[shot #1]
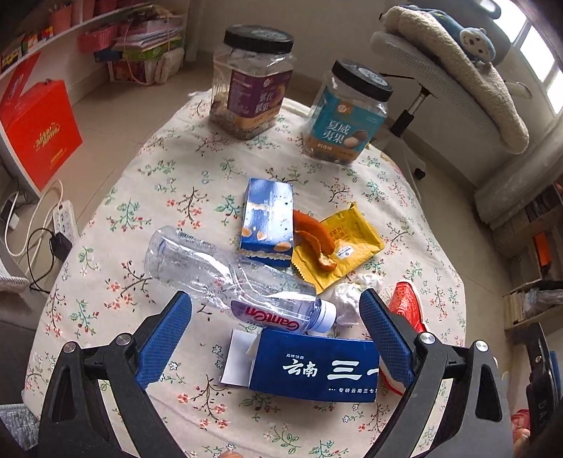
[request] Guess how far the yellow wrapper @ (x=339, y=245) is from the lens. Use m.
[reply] 0.268
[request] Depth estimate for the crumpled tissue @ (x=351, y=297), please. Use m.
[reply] 0.212
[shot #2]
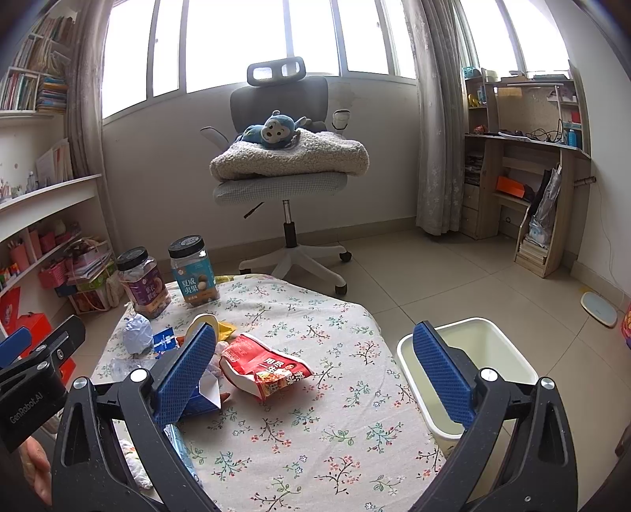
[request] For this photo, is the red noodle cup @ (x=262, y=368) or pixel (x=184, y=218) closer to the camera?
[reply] red noodle cup @ (x=262, y=368)
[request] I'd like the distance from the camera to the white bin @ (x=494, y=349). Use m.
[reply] 0.359
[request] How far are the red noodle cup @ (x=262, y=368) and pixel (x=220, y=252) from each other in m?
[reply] 1.223
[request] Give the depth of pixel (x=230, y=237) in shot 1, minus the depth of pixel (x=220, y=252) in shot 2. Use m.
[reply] -1.182
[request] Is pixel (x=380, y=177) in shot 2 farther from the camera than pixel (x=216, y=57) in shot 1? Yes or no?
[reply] yes
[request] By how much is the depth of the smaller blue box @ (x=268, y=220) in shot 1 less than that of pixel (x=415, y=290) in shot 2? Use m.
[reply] 0.749
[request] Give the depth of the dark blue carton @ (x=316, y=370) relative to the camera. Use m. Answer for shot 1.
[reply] 0.146
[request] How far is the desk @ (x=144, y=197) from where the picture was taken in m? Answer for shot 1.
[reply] 0.227
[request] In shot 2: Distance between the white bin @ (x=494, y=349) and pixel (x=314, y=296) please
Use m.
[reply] 0.454
